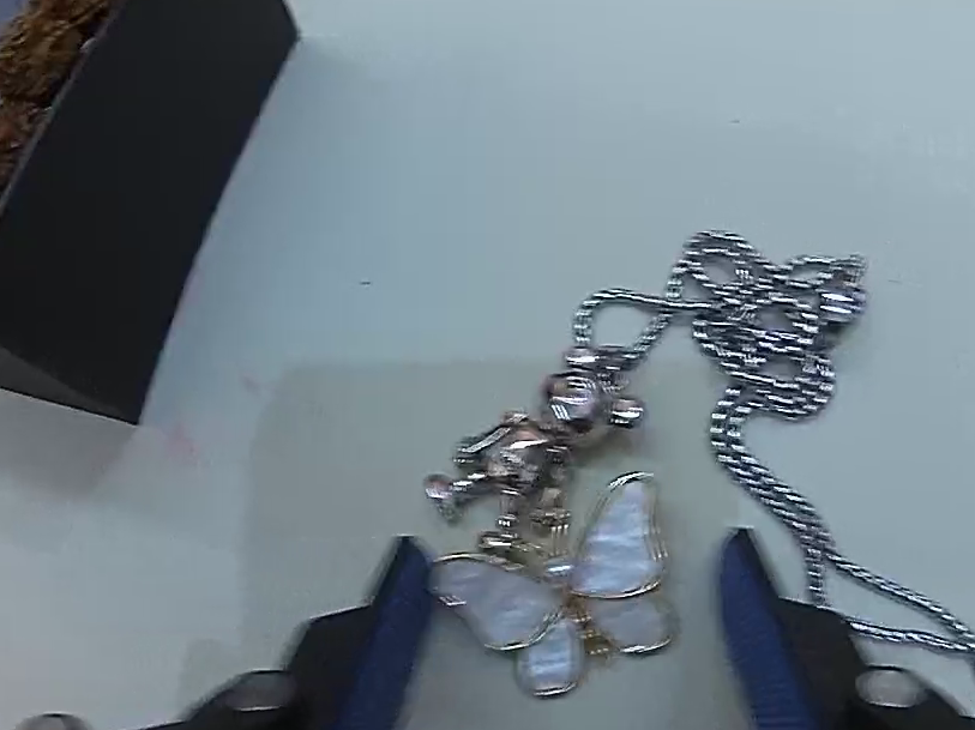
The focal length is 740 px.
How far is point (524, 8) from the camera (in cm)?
17.8
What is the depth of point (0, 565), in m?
0.127
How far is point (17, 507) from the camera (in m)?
0.132
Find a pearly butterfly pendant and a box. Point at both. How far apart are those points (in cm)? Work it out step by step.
Pearly butterfly pendant: at (590, 602), depth ≈ 12.3 cm
Box: at (64, 309), depth ≈ 11.4 cm
Offset across the image ≈ 11.1 cm
Depth offset = 12.3 - 11.4 = 0.9 cm
Distance = √(offset across the image² + depth offset²) = √(11.1² + 0.9²) = 11.1 cm
